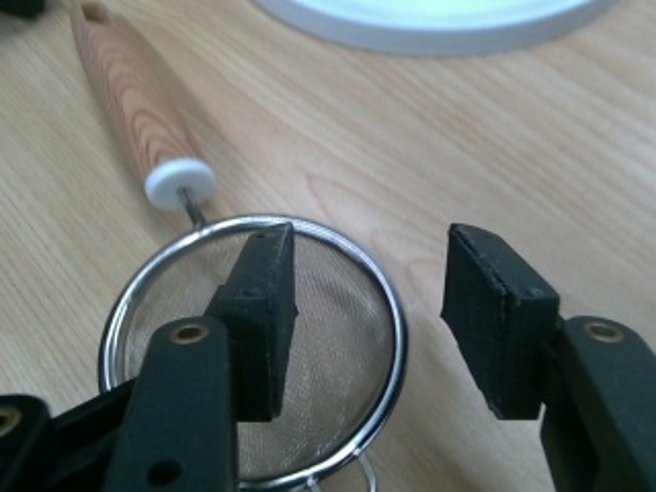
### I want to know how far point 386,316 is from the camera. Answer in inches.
around 5.0 inches

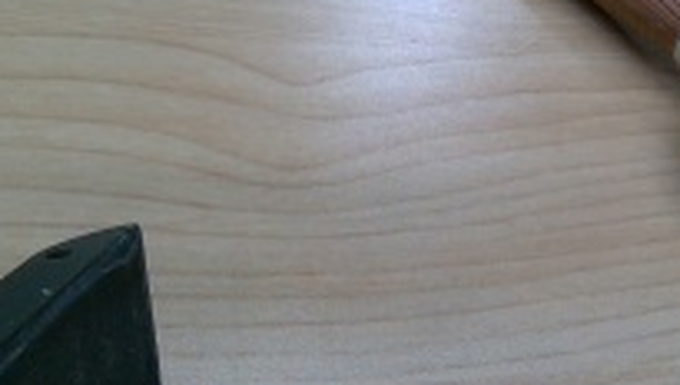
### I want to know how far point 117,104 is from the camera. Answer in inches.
around 5.9 inches

